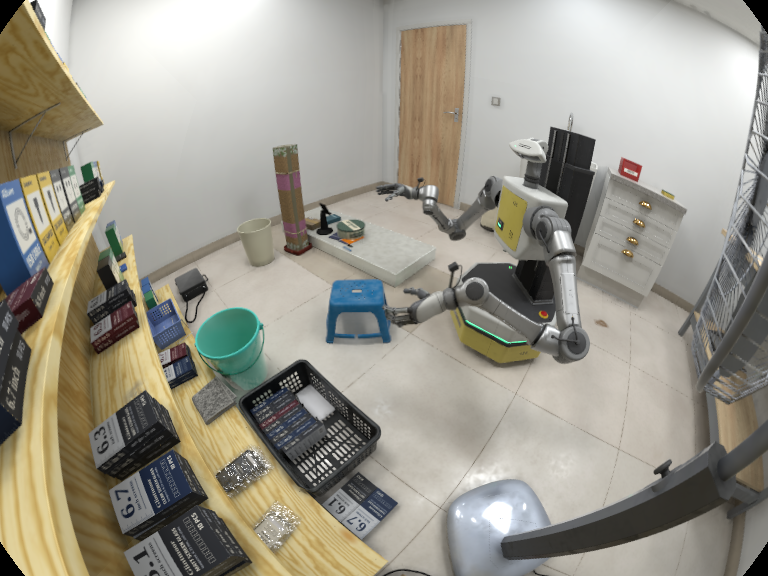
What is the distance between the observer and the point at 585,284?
1.75 m

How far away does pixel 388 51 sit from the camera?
2.33 metres

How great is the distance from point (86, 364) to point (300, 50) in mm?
2691

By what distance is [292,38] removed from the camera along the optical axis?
5.370ft

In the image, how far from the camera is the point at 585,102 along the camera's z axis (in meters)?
1.46

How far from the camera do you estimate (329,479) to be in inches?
26.40

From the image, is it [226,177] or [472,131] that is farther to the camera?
[472,131]

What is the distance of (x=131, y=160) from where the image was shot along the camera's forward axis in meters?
1.23

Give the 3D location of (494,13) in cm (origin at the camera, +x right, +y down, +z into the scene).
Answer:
(98.7, -245.3, 146.0)

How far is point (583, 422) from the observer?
2.979ft

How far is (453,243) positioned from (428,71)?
1.86 metres

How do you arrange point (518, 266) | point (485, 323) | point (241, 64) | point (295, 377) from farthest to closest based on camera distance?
1. point (241, 64)
2. point (518, 266)
3. point (485, 323)
4. point (295, 377)

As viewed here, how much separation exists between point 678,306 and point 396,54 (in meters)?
3.83

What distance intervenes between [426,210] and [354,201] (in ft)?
6.28

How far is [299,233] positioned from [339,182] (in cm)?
121.0

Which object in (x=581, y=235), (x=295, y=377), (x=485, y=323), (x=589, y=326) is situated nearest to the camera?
(x=295, y=377)

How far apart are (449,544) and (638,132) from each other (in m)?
2.78

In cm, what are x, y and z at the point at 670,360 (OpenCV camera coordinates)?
(189.3, 47.9, 108.1)

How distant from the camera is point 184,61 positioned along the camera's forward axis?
3.750 feet

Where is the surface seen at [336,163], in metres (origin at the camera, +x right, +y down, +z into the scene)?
(-0.505, -1.323, 2.718)

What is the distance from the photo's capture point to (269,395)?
96.9 cm

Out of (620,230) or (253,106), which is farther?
(253,106)

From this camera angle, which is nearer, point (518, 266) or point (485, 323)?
point (485, 323)
